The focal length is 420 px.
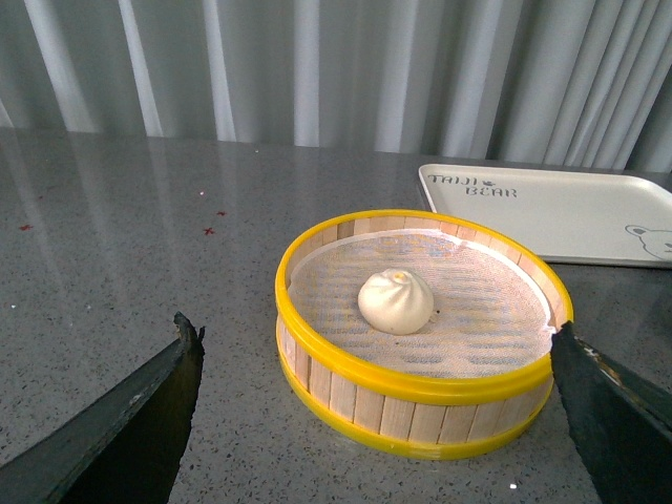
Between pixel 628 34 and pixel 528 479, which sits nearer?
pixel 528 479

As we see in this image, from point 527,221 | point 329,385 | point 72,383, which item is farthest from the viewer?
point 527,221

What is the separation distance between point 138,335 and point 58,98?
2.129 feet

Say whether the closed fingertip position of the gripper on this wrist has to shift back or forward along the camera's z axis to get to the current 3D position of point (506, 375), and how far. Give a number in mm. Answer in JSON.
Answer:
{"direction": "forward", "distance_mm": 139}

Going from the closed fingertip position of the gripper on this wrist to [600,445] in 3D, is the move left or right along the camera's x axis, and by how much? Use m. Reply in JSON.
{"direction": "right", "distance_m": 0.044}

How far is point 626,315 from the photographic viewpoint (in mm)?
398

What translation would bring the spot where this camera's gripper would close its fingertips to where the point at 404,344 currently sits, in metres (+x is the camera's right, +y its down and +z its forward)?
(0.042, 0.043, 0.209)

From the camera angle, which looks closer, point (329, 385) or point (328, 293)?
point (329, 385)

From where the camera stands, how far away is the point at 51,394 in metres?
0.292

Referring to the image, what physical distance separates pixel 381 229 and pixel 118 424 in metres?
0.360

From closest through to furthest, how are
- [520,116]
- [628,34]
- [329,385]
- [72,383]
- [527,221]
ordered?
[329,385]
[72,383]
[527,221]
[628,34]
[520,116]

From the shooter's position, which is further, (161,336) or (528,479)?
(161,336)

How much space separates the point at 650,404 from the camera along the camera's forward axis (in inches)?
2.88

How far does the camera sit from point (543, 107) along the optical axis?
27.33 inches

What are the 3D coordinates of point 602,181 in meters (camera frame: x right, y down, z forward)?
(0.442, -0.128, 0.688)

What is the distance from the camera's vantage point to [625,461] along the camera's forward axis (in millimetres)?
77

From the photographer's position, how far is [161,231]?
19.21 inches

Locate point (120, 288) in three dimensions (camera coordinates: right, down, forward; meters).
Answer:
(-0.205, 0.028, 0.396)

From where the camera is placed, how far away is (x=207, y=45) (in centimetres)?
69.0

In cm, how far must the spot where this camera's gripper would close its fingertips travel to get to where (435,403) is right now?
15.4

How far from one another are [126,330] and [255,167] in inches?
15.19

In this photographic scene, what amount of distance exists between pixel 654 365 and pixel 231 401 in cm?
34.2

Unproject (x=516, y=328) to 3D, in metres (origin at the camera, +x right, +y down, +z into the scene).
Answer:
(0.143, 0.055, 0.331)

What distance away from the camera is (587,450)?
8.7 centimetres

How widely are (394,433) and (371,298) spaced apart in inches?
3.82

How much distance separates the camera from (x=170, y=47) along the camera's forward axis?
0.711 m
